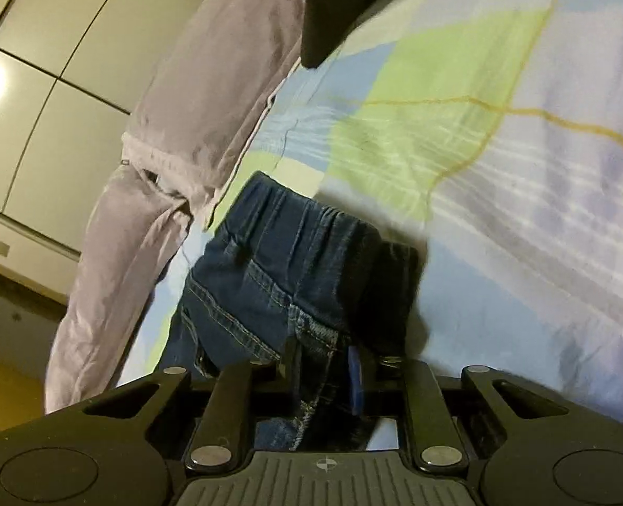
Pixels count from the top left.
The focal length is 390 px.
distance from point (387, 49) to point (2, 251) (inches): 105.5
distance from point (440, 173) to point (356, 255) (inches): 2.2
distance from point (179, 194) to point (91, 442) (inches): 31.9
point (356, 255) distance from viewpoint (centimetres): 16.2
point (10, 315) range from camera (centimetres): 311.2
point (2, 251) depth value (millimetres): 1998
